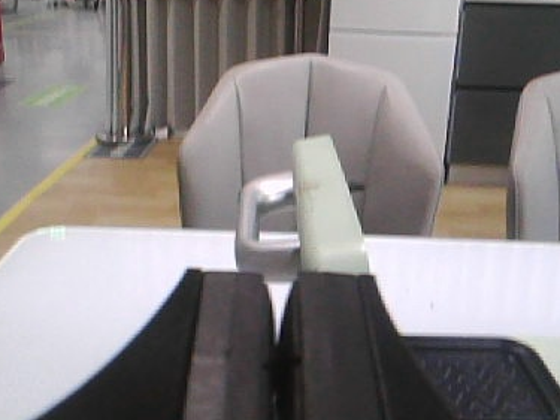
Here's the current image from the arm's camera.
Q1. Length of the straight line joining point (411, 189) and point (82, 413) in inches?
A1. 50.1

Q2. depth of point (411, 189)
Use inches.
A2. 52.1

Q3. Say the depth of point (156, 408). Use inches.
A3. 3.2

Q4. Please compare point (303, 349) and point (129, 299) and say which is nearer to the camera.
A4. point (303, 349)

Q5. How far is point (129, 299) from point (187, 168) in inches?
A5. 21.6

